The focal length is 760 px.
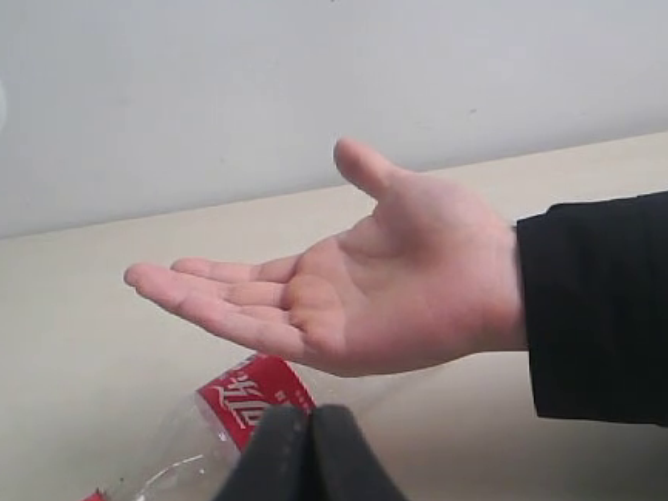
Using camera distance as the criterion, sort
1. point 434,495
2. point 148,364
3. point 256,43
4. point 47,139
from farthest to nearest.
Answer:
point 47,139, point 256,43, point 148,364, point 434,495

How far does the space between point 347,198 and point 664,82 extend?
26.7cm

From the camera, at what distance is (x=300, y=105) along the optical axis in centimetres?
67.7

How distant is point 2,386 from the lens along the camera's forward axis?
1.927ft

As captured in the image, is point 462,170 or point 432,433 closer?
point 432,433

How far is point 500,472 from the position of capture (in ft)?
1.235

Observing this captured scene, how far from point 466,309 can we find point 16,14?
572 millimetres

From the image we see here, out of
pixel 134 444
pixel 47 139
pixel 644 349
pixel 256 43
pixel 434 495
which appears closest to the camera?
pixel 644 349

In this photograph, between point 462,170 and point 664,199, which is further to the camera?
point 462,170

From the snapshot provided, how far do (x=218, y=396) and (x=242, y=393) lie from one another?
1.3 cm

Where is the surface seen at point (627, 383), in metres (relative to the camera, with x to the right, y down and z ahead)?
(0.100, 0.045, 0.266)

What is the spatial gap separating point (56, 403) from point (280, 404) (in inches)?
9.23

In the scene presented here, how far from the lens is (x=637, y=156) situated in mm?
591

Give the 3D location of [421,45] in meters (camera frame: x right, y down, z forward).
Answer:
(0.071, -0.167, 0.625)

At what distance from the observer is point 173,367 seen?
53.8 centimetres

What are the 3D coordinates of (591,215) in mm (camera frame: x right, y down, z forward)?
(93, -13, 281)

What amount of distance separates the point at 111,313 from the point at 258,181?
0.638ft

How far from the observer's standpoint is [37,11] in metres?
0.675

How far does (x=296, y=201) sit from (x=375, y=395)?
29.6 cm

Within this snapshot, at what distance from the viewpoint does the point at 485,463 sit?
38.5 centimetres

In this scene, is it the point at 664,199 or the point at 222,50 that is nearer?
the point at 664,199

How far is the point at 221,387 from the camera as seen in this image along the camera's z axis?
394mm

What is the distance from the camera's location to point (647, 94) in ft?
2.011
